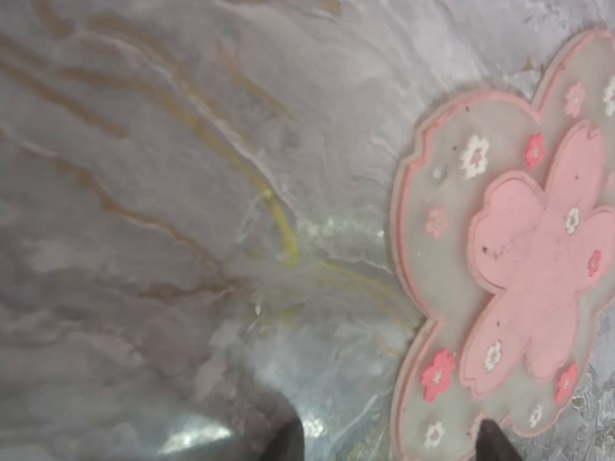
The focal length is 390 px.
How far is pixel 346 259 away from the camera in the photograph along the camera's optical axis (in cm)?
9.4

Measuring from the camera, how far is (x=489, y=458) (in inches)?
2.97

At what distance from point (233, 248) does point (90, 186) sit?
25mm

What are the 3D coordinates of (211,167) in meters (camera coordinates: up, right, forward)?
(0.011, -0.016, 0.076)

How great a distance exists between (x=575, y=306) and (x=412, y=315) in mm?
96

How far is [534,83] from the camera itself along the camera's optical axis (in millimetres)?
106

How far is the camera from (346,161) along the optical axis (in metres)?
0.087

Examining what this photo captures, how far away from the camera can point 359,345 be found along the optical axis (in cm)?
10.2

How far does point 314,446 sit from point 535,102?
113mm

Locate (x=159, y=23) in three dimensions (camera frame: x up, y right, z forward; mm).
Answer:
(31, -22, 67)

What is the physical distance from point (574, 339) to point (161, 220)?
0.175 metres

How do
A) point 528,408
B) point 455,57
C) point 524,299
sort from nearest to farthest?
point 455,57 → point 524,299 → point 528,408

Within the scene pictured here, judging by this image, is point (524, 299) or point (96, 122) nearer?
point (96, 122)

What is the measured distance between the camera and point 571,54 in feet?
0.355

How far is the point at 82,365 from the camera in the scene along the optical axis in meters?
0.077

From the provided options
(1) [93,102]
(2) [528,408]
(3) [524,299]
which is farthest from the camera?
(2) [528,408]

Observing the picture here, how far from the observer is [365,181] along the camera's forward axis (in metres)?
0.090

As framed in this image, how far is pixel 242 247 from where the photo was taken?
0.082m

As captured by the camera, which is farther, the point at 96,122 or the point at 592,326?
the point at 592,326

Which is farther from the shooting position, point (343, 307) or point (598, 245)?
point (598, 245)

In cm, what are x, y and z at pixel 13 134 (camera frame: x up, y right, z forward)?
(1.3, -4.0, 6.4)

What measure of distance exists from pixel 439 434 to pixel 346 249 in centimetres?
7.7
